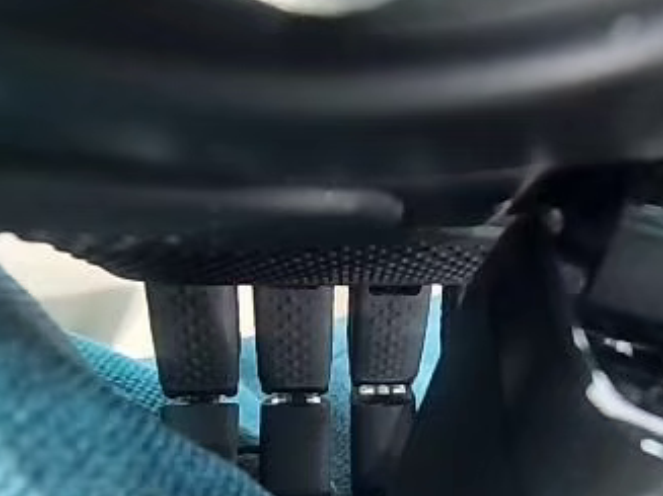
- Is the spot at (31, 367) nearer the camera than the spot at (361, 369) is?
= Yep.
- So how far is the spot at (319, 308) from the spot at (361, 369)? [cm] Digits only.
= 2.0
- If I'm looking through this camera, how far away is the spot at (319, 308)? [cm] Digits only.
= 12.5
- Estimate the distance from the camera to the spot at (331, 146). [cm] Digits only.
= 5.9
- Estimate how far from the lens the spot at (406, 488) is. [cm] Digits only.
= 7.7
- Now find how far the spot at (179, 179) is from the spot at (331, 146). [cm] Digits only.
= 1.5
- Find the depth of the spot at (550, 276). [cm] Digits only.
= 6.4
